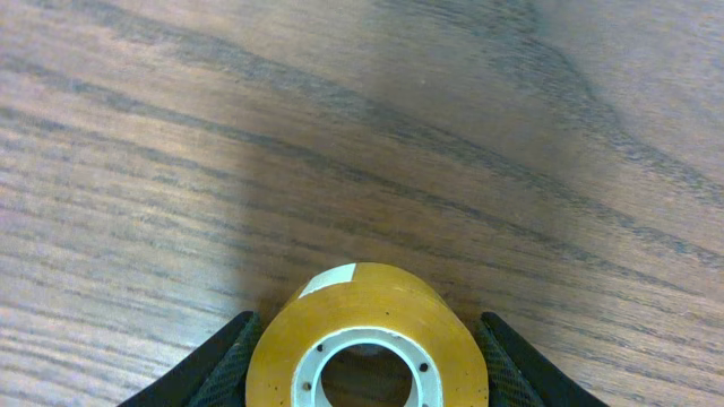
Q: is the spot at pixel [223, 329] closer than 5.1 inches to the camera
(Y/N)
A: Y
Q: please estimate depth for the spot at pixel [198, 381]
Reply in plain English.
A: Looking through the camera, the spot at pixel [198, 381] is about 2.4 inches away.
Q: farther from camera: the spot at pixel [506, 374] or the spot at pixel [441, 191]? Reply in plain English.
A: Between the spot at pixel [506, 374] and the spot at pixel [441, 191], the one lying at greater depth is the spot at pixel [441, 191].
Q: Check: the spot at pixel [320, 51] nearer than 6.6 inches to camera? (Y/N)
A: Y
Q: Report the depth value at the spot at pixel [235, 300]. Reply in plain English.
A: By my estimate, the spot at pixel [235, 300] is 3.9 inches from the camera.
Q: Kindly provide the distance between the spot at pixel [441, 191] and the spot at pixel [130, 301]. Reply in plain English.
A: From the spot at pixel [441, 191] to the spot at pixel [130, 301] it is 3.5 inches.
